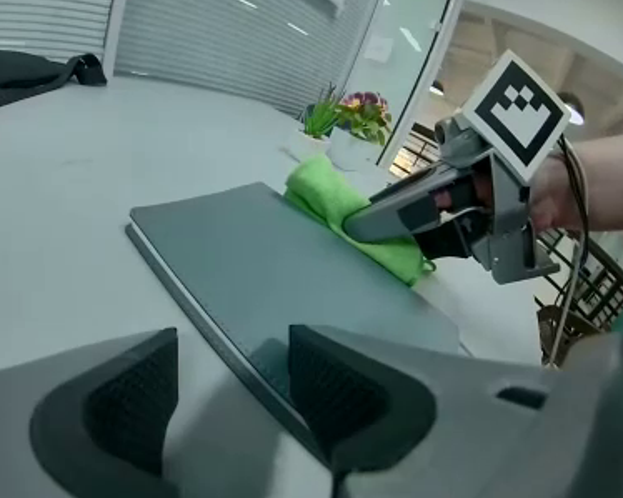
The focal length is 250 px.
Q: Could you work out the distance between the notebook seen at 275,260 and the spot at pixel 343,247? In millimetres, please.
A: approx. 75 mm
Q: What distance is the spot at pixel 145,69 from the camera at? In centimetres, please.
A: approx. 51.4 cm
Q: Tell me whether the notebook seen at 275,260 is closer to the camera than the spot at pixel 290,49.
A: yes
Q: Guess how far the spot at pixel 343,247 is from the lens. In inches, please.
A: approx. 8.6 in
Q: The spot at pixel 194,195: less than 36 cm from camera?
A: yes
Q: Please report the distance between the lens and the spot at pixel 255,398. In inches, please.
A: approx. 4.2 in
